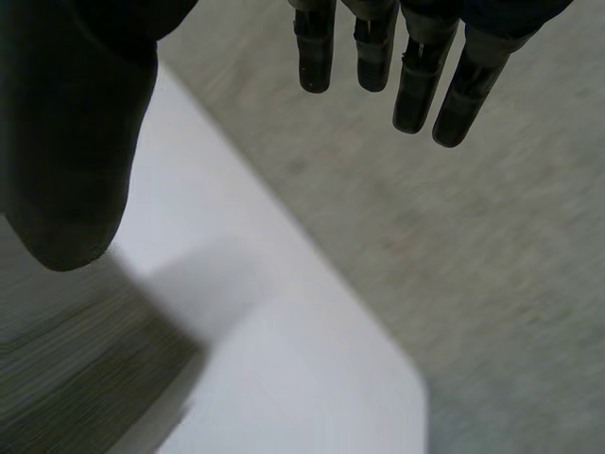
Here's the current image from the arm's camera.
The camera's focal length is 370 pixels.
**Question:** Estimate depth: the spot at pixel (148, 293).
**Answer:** 32.9 cm

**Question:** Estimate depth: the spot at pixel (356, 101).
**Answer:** 57.8 cm

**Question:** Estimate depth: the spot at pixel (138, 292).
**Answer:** 32.2 cm

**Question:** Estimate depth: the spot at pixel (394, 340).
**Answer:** 66.2 cm

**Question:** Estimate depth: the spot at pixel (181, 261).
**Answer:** 38.4 cm

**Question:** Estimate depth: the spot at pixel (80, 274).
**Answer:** 29.2 cm

